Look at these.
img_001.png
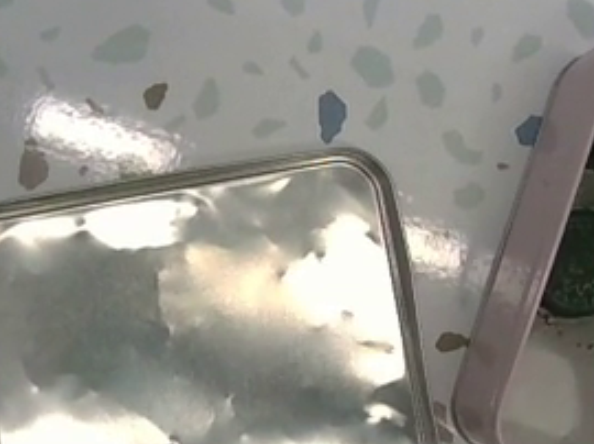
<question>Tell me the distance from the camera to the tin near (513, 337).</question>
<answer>32.9 centimetres</answer>
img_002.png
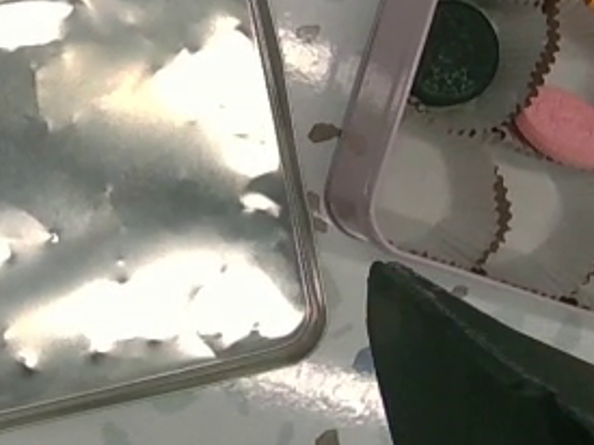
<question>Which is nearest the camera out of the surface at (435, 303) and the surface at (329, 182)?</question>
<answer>The surface at (435, 303)</answer>
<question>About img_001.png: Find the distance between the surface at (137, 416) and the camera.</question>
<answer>35.2 centimetres</answer>
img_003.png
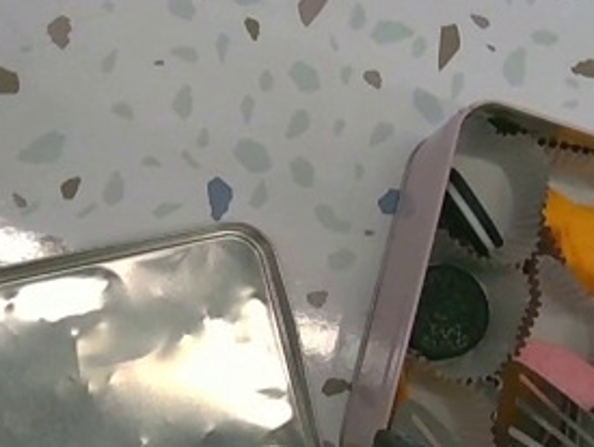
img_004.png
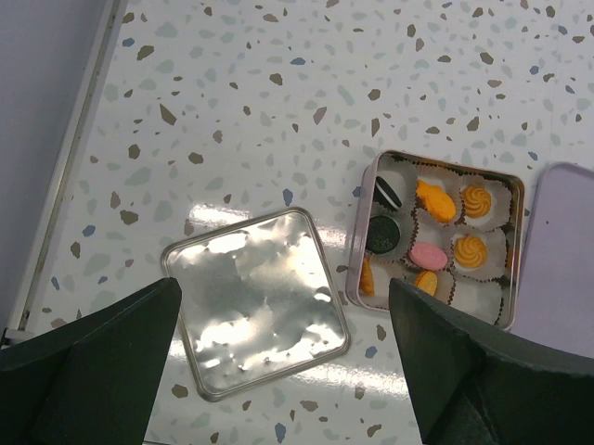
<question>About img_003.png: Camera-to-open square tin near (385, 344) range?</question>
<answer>39.5 centimetres</answer>
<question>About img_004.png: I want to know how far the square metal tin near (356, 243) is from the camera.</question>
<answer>42.3 centimetres</answer>
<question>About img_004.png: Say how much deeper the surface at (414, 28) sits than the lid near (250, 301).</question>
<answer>7.2 centimetres</answer>
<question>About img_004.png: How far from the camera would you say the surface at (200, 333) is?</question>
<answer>41.7 centimetres</answer>
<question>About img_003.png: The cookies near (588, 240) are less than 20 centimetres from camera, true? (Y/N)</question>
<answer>N</answer>
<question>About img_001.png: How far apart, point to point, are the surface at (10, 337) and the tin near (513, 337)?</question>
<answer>20.3 centimetres</answer>
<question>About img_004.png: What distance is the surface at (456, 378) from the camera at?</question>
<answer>8.6 centimetres</answer>
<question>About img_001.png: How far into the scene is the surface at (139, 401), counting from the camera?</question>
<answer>35.2 centimetres</answer>
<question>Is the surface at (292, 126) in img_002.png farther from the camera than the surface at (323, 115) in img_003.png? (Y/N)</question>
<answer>N</answer>
